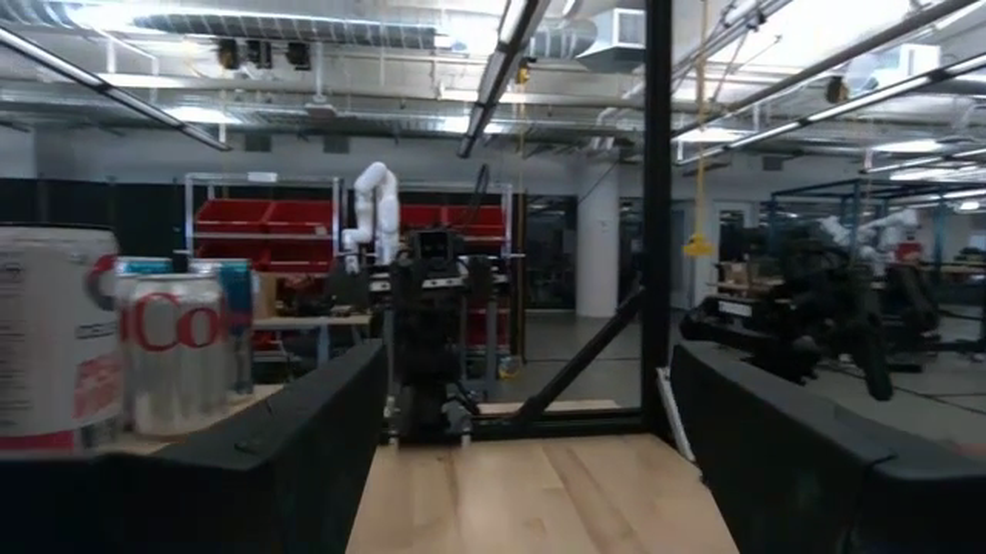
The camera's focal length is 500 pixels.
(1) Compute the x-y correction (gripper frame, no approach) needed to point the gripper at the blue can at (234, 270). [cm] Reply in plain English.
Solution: The sideways and vertical offset from the gripper's axis to the blue can at (234, 270) is 25.5 centimeters left and 9.2 centimeters down.
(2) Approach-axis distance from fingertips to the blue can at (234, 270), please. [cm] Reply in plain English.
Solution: It's 34.1 centimeters.
